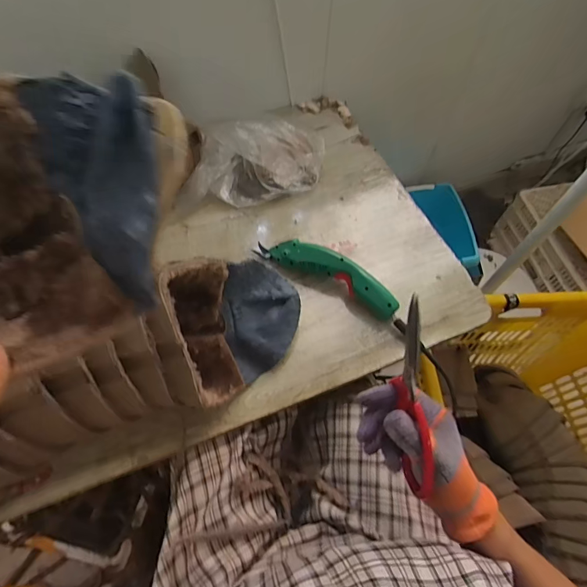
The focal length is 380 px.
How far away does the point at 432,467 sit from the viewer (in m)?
0.321

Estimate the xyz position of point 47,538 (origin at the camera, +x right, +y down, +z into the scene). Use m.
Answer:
(-0.473, 0.471, 0.733)

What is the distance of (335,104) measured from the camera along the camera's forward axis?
33.57 inches

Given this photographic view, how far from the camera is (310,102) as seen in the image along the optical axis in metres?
0.859

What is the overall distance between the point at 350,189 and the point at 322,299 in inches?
9.97

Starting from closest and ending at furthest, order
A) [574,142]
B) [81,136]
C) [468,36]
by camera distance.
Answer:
[81,136] < [468,36] < [574,142]

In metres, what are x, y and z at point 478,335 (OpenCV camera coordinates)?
(0.441, 0.099, 0.911)

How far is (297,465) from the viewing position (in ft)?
1.869

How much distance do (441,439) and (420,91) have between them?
4.464 feet

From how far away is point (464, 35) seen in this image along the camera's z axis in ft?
3.735

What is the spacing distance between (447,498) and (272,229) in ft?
1.596

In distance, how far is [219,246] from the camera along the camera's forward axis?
656 mm

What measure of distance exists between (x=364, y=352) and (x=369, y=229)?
0.775ft

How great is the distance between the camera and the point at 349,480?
51.5 cm

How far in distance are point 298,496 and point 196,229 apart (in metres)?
0.464

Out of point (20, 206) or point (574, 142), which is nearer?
point (20, 206)

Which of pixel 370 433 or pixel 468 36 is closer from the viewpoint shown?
pixel 370 433

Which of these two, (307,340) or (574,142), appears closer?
(307,340)

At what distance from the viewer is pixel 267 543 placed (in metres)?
0.475

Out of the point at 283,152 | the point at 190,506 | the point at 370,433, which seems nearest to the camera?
the point at 370,433

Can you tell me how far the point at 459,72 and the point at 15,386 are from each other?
1.386 m

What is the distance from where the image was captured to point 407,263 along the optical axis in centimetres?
65.7

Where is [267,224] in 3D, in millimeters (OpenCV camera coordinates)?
(-46, -123, 683)
